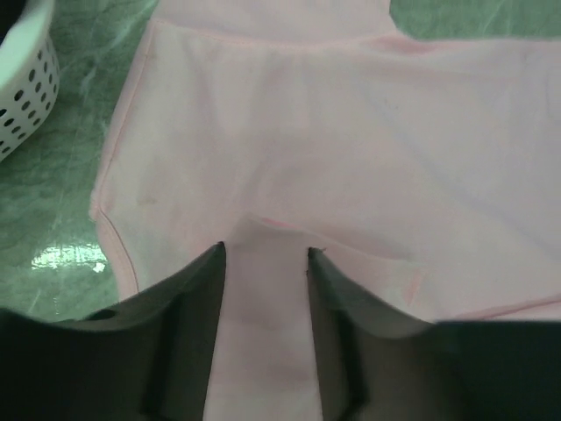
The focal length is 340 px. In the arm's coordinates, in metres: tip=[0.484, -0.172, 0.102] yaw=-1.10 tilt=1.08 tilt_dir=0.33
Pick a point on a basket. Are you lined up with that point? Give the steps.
Basket: at (30, 70)
Spot straight below the gripper: (241, 260)
Gap right in the picture ~ -0.110 m
Gap up in the picture ~ 0.084 m
Picture right, in the arm's axes = (cos(yaw), sin(yaw)) = (cos(-1.10), sin(-1.10)) = (0.454, -0.891)
Picture up, in the arm's axes = (-sin(yaw), cos(yaw)) = (0.891, 0.454)
Move = gap right * picture right + gap up * picture up = -0.110 * (0.454, -0.891) + 0.084 * (0.891, 0.454) = (0.025, 0.136) m
Target = tip + move = (0.484, -0.172) + (0.025, 0.136) = (0.509, -0.036) m
Length of the move = sqrt(0.025**2 + 0.136**2) = 0.138 m
Lined up (within 0.02 m)? 0.138 >= 0.02, so no
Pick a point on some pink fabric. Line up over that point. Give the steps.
Pink fabric: at (401, 153)
Spot straight below the gripper: (241, 260)
Gap right in the picture ~ 0.121 m
Gap up in the picture ~ 0.084 m
Picture right, in the arm's axes = (cos(yaw), sin(yaw)) = (cos(-1.10), sin(-1.10)) = (0.454, -0.891)
Picture up, in the arm's axes = (-sin(yaw), cos(yaw)) = (0.891, 0.454)
Move = gap right * picture right + gap up * picture up = 0.121 * (0.454, -0.891) + 0.084 * (0.891, 0.454) = (0.130, -0.070) m
Target = tip + move = (0.484, -0.172) + (0.130, -0.070) = (0.614, -0.242) m
Length of the move = sqrt(0.130**2 + (-0.070)**2) = 0.148 m
Lined up before the move (within 0.02 m)? 0.148 >= 0.02, so no
